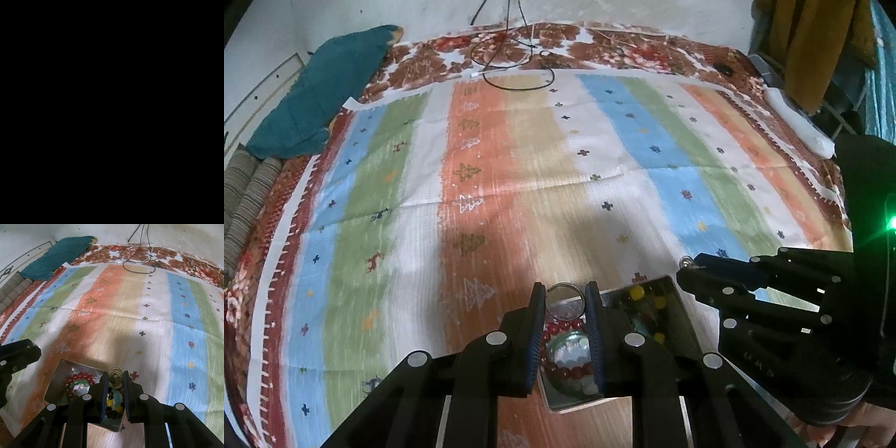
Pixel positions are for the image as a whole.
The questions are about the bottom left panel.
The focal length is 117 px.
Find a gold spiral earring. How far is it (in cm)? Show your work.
Pixel: (115, 376)
Edges: (114, 389), (116, 366)
Size in pixels = √((116 - 114)² + (389 - 366)²) = 23 px
Real size ≈ 2.3 cm
Depth = focal length · real size / size in pixels = 117 · 2.3 / 23 = 11.7 cm
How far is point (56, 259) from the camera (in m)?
0.546
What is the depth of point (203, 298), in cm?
37.9
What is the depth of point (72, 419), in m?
0.055
